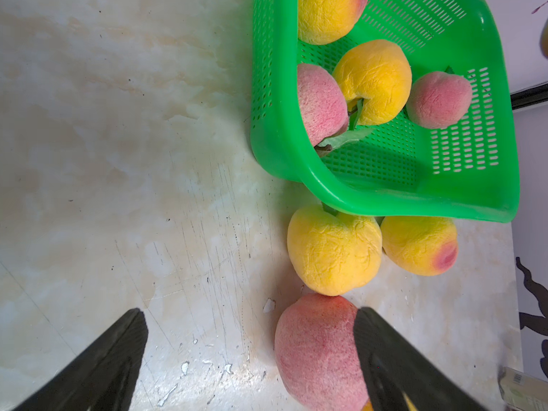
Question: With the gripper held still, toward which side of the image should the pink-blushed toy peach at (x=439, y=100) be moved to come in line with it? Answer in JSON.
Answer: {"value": "left"}

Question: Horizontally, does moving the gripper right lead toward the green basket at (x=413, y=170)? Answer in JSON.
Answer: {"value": true}

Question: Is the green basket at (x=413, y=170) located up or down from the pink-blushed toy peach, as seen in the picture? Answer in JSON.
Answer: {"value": "down"}

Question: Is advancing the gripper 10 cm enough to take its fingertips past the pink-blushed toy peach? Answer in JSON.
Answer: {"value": false}

